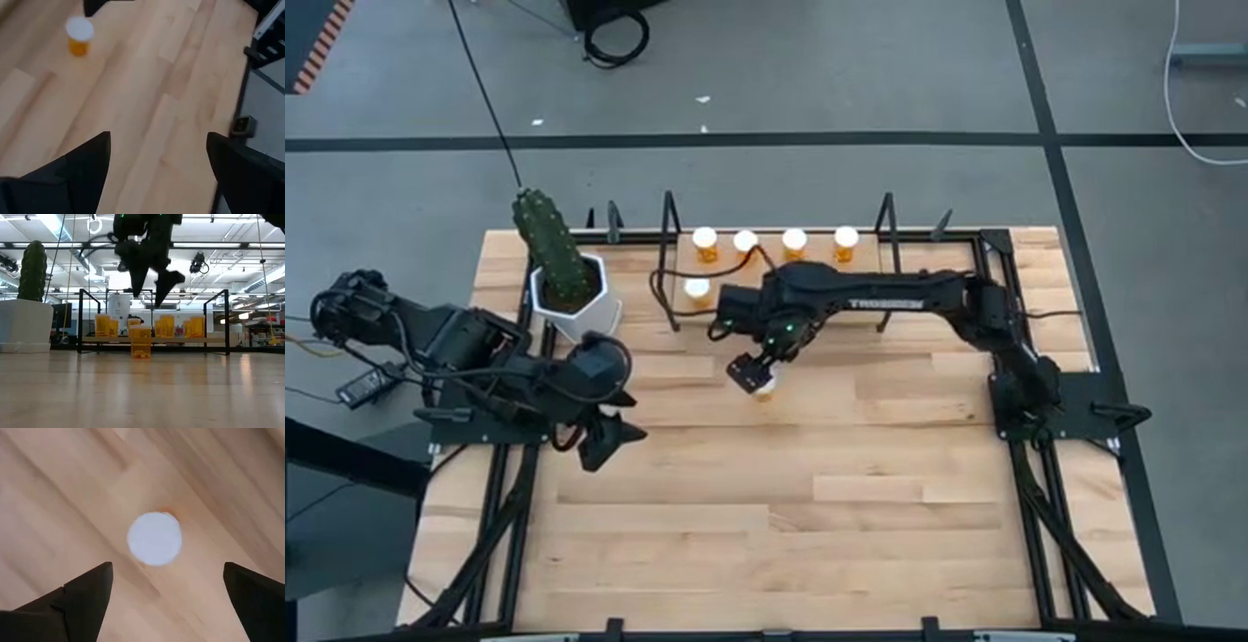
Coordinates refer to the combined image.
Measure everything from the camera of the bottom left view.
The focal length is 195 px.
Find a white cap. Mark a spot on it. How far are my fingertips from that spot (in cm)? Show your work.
Where the fingertips would meet: at (170, 569), depth ≈ 10.9 cm
White cap: at (154, 539), depth ≈ 15.5 cm
Ahead = object depth - fingertip depth = 15.5 - 10.9 = 4.6 cm
Right of the fingertips ≈ -0.9 cm
Down from the fingertips ≈ -1.6 cm
Total distance = √(ahead² + right² + down²) = √(4.6² + (-0.9)² + (-1.6)²) = 5.0 cm
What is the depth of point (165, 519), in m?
0.15
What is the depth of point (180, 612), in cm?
24.6
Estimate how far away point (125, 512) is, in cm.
22.4
